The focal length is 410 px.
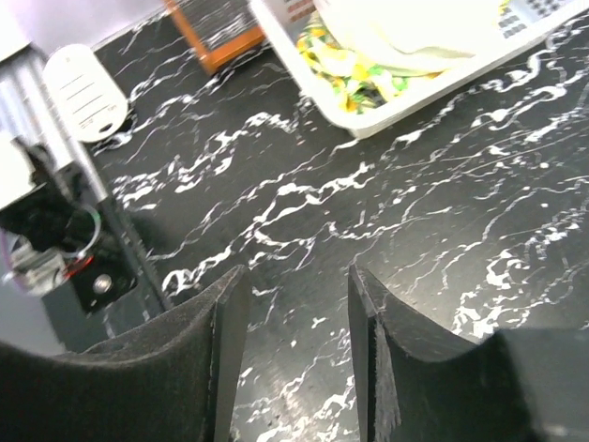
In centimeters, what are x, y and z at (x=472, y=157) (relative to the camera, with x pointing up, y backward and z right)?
(7.5, -46.5, 20.9)

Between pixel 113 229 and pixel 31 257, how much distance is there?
11.4 cm

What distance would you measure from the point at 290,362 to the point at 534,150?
366mm

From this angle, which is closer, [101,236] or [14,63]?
[101,236]

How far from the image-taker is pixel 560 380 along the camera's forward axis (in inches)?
1.19

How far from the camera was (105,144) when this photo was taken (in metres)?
0.56

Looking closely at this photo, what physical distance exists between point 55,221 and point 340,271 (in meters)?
0.30

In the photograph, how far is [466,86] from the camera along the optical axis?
493 millimetres

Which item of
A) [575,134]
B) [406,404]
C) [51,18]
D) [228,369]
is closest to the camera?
[406,404]

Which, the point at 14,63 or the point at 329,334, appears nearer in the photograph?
the point at 329,334

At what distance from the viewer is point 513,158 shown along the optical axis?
0.46m

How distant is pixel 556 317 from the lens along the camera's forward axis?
398 mm

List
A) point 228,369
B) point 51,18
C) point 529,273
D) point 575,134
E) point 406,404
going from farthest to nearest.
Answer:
point 51,18, point 575,134, point 529,273, point 228,369, point 406,404

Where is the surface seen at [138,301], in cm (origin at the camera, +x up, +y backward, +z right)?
(-9.4, -48.4, -18.2)

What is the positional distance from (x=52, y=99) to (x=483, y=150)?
0.59 meters

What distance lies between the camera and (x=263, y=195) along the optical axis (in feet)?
1.62

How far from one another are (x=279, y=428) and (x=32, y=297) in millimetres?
341

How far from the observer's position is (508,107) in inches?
18.72

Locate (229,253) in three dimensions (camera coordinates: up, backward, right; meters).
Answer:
(-0.039, -0.481, -0.075)

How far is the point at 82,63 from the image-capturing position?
0.58m

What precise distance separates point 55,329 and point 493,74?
0.61 metres

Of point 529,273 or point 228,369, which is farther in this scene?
point 529,273

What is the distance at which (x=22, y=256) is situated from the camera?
0.53 m
